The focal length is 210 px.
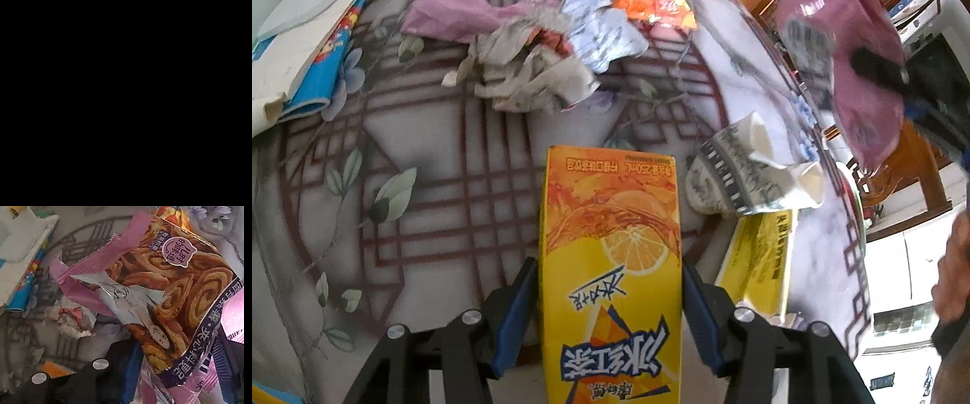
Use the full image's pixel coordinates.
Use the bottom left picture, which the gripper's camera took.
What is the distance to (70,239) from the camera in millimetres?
478

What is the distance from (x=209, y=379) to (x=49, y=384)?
87mm

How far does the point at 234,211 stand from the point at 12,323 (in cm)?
51.7

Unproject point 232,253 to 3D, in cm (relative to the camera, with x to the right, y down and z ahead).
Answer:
(16.8, -7.9, 28.1)

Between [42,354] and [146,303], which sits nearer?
[146,303]

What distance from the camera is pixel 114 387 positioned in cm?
7.8

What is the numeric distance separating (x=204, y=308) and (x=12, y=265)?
0.52 metres

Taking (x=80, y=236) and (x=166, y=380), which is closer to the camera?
(x=166, y=380)

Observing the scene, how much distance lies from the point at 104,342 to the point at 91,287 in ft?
0.67

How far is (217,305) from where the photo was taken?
0.328 ft

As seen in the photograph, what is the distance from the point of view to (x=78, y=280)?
116mm

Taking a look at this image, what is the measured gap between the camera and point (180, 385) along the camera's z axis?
0.10 m

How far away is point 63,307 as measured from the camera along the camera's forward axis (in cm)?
28.6

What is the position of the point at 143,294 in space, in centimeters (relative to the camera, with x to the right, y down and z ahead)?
(1.2, -0.6, 11.1)

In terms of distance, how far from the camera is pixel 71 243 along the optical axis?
1.528 ft

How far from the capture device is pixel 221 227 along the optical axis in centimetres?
31.3

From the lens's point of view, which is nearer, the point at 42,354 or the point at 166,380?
the point at 166,380
